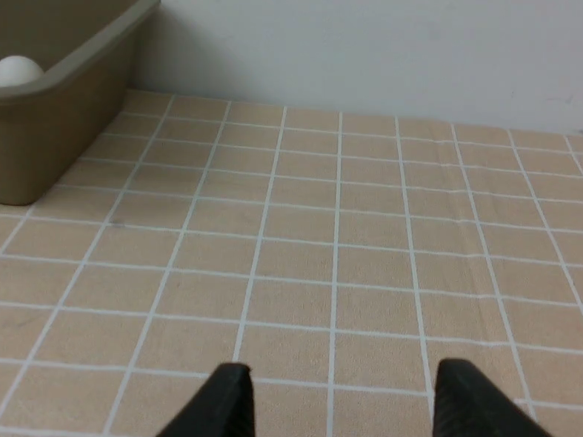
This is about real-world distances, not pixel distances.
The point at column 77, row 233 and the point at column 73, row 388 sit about 126 mm from each other.
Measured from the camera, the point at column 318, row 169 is 497 mm away.
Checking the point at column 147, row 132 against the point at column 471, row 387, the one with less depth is the point at column 471, row 387.
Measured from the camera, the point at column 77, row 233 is 412 mm away.
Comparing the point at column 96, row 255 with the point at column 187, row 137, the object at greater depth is the point at column 187, row 137.
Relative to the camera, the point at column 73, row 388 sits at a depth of 311 mm.
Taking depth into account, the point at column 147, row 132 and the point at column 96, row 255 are 161 mm apart.
